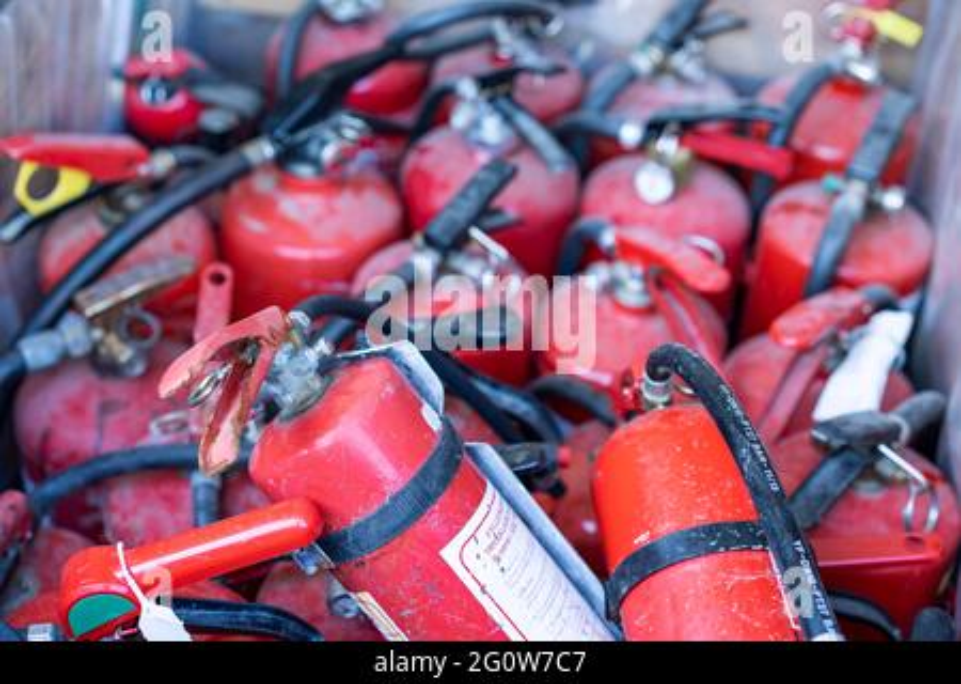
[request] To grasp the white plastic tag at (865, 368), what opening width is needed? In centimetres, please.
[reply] 4
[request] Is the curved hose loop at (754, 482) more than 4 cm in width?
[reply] no
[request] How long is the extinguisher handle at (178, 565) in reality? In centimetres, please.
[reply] 19
